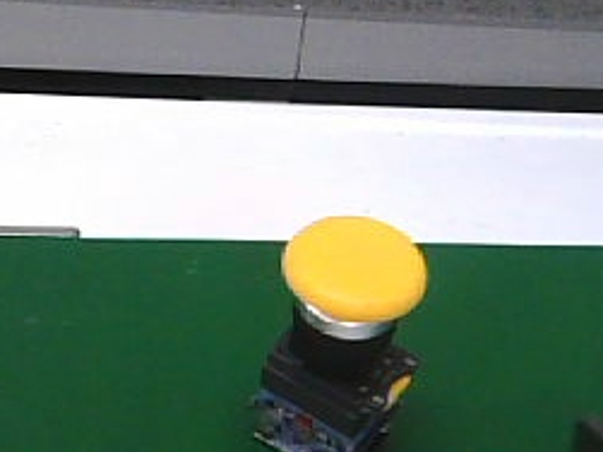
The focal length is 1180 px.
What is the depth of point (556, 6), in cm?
57.2
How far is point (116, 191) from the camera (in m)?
0.546
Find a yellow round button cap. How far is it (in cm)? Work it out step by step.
Pixel: (351, 268)
Endpoints: (284, 269), (426, 269)
Apparent size = 426 − 284 = 142 px
Real size ≈ 3.6 cm
Depth = focal length × real size / apparent size = 1180 × 3.6 / 142 = 29.9 cm
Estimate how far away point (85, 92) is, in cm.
60.5
